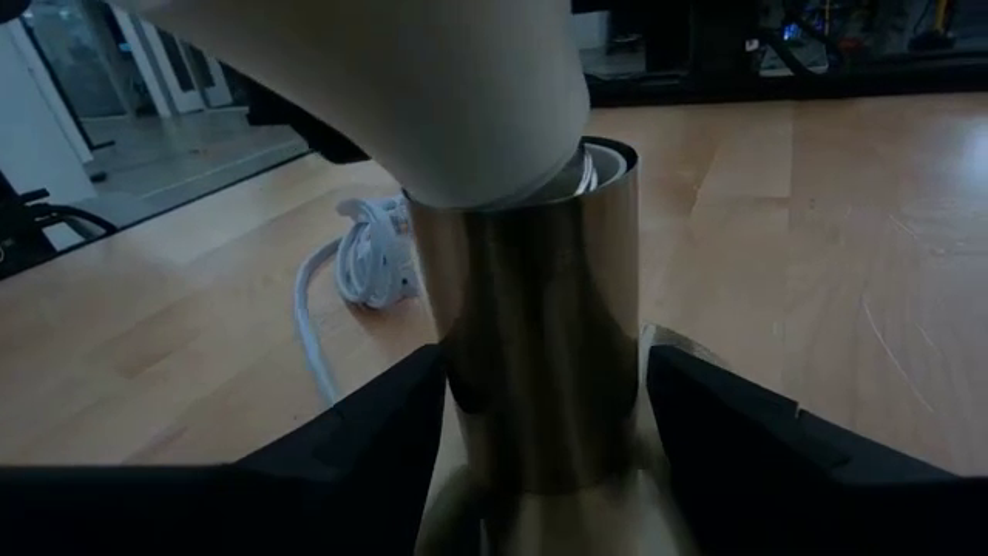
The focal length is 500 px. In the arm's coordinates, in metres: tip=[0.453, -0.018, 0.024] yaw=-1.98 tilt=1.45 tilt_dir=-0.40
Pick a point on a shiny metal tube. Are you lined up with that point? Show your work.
Shiny metal tube: pixel (533, 340)
Going straight down, the gripper lands at: (555, 474)
Error right in the picture ≈ -0.002 m
Error up in the picture ≈ -0.016 m (measured parallel to the ground, though from here the point appears above the landing spot)
Picture right, in the arm's axes = (cos(yaw), sin(yaw)) = (cos(-1.98), sin(-1.98)) = (-0.398, -0.917)
Picture up, in the arm's axes = (-sin(yaw), cos(yaw)) = (0.917, -0.398)
Move = error right × picture right + error up × picture up = -0.002 × (-0.398, -0.917) + (-0.016) × (0.917, -0.398) = (-0.014, 0.008) m
Goal = tip + move = (0.453, -0.018) + (-0.014, 0.008) = (0.439, -0.010) m
Distance to move = √((-0.014)² + 0.008²) = 0.016 m
Lined up (within 0.02 m)? 0.016 < 0.02, so yes
